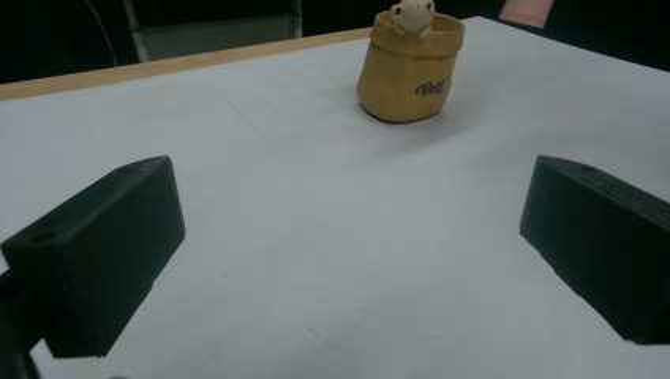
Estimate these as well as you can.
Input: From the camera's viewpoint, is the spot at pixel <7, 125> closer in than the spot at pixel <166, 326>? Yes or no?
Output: No
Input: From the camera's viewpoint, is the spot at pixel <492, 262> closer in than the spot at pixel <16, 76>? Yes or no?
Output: Yes
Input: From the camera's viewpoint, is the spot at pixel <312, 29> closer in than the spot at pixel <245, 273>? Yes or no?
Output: No
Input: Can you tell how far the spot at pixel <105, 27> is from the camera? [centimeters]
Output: 137.1
